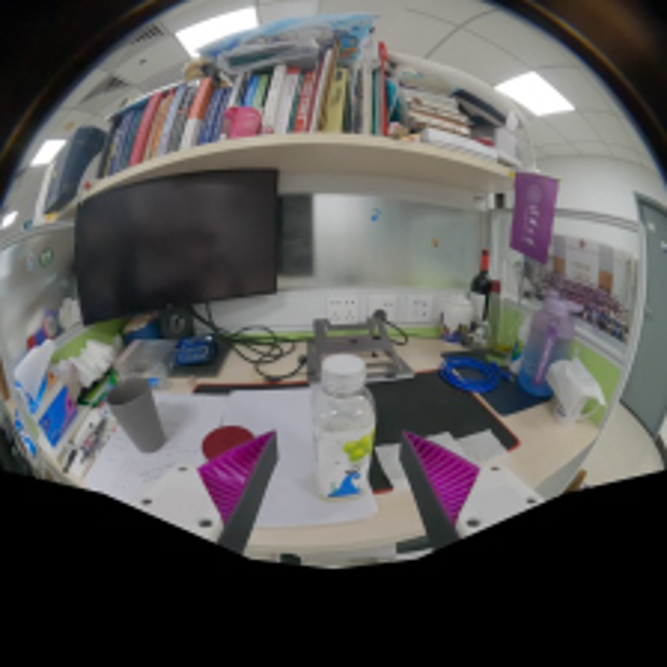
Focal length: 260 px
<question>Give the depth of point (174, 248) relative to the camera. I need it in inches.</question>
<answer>19.3 in</answer>
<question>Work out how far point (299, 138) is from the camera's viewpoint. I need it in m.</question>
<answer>0.367 m</answer>
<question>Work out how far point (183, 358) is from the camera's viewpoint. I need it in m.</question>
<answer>0.551 m</answer>
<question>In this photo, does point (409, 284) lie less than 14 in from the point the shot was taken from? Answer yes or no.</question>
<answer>No</answer>
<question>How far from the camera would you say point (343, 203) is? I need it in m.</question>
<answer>0.649 m</answer>
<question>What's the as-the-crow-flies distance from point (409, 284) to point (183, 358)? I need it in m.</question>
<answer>0.660 m</answer>
